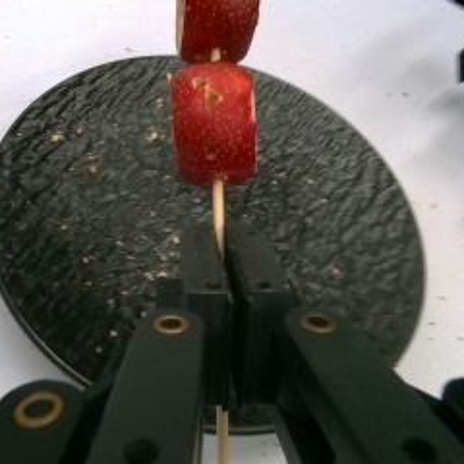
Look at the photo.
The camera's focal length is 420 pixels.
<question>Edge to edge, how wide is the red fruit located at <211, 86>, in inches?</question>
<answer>The red fruit located at <211, 86> has a width of 0.7 in.</answer>
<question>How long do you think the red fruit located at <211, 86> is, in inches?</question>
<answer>Lengthwise, the red fruit located at <211, 86> comes in at around 1.1 in.</answer>
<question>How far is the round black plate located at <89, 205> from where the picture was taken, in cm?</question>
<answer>The depth of the round black plate located at <89, 205> is 19.6 cm.</answer>
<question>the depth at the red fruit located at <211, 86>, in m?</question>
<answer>Measured from the camera, the red fruit located at <211, 86> is 0.094 m away.</answer>
